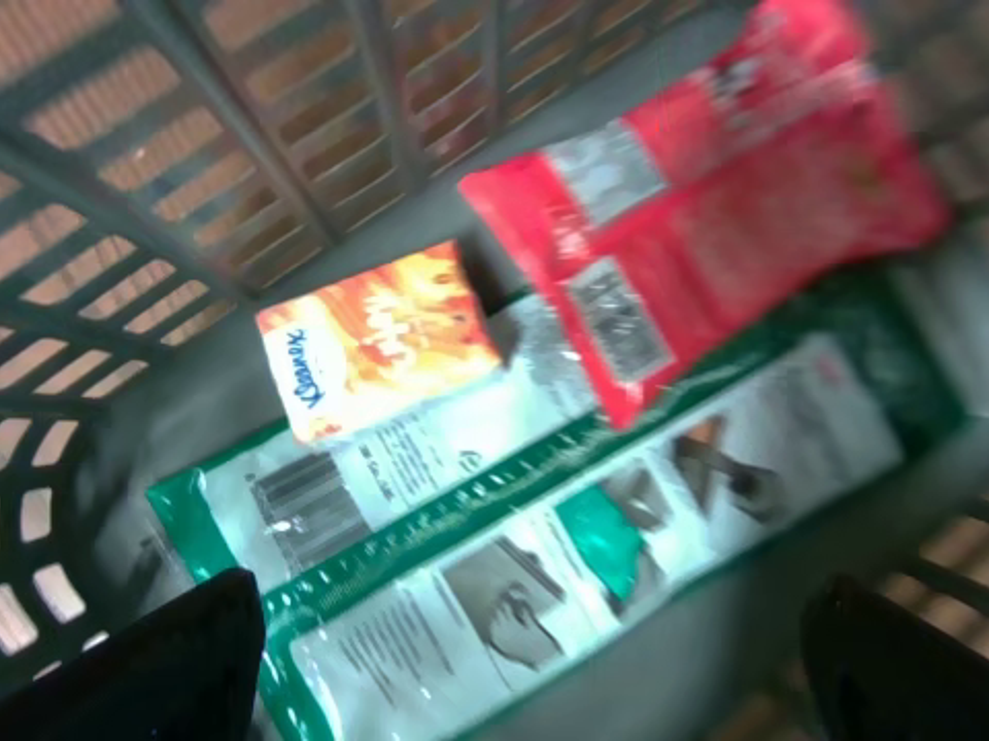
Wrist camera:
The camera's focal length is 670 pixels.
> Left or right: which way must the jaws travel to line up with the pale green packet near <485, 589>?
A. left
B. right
A.
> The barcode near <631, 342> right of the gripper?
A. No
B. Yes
B.
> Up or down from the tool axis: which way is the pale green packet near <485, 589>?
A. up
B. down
B.
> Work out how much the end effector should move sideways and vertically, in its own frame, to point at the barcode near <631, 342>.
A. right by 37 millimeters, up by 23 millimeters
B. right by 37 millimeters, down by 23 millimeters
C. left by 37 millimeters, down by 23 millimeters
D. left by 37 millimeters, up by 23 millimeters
B.
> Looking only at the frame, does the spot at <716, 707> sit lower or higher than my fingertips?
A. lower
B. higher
A.
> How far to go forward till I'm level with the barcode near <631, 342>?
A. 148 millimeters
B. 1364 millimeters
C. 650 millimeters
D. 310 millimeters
A.
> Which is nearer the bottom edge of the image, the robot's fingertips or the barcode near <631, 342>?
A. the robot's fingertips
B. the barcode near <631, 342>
A.
